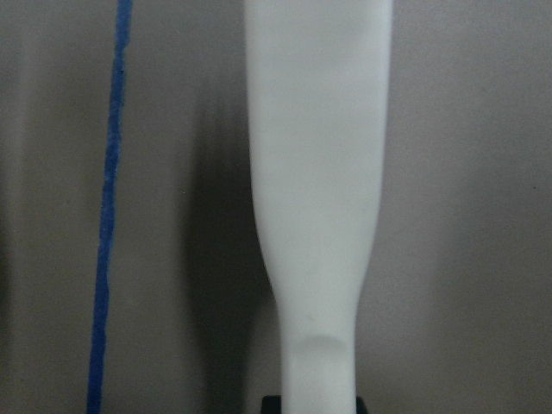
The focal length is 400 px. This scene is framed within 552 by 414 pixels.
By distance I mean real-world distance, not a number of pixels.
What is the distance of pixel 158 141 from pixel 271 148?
162mm

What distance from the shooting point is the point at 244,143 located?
25.7cm

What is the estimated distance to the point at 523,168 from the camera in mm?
254

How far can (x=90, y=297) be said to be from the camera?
264mm

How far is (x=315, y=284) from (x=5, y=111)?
0.822ft

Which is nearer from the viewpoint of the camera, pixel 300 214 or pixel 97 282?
pixel 300 214

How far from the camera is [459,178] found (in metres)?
0.255

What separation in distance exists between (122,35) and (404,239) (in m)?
0.224

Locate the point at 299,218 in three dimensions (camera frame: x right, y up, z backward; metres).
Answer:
(0.007, -0.004, -0.118)

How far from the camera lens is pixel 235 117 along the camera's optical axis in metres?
0.257

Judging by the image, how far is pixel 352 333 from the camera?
12.5cm

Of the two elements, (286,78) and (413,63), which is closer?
(286,78)

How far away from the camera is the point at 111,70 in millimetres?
257

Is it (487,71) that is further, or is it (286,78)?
(487,71)

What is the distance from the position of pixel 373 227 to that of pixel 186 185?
0.529 feet

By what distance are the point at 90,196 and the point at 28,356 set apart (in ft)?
0.382

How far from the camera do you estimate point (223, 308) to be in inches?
10.30

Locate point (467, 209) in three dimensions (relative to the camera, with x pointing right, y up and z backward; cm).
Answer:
(12.2, -0.2, -25.6)

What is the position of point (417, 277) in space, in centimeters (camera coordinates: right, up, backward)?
(9.1, -4.6, -25.8)

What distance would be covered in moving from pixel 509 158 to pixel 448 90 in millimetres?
58

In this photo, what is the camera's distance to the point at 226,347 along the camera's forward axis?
0.263 metres
